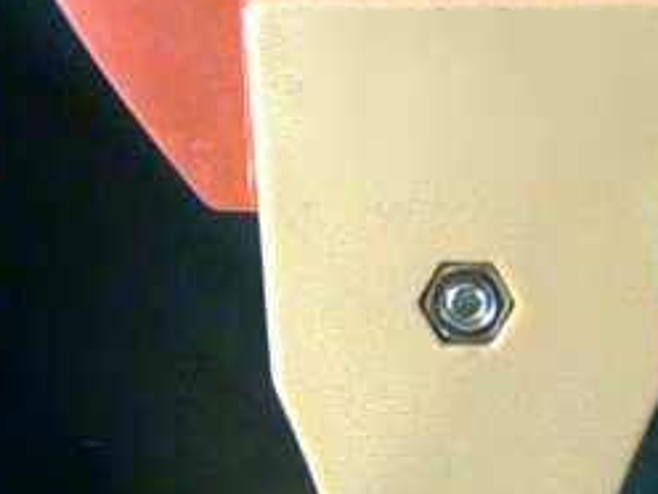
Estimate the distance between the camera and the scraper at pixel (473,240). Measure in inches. 2.5 inches
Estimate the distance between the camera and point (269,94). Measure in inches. 2.5 inches
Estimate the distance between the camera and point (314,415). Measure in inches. 2.8 inches
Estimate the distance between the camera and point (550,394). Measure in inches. 2.6 inches
